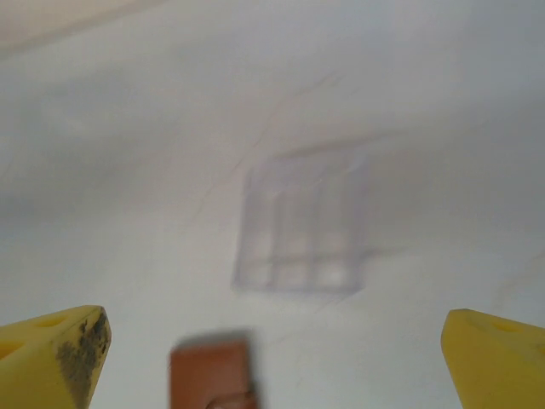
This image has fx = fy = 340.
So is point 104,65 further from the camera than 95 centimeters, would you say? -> No
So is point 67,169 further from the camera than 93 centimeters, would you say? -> No
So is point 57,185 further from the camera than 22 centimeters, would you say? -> Yes
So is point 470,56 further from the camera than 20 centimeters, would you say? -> Yes
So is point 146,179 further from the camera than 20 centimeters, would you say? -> Yes
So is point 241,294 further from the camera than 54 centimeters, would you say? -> No
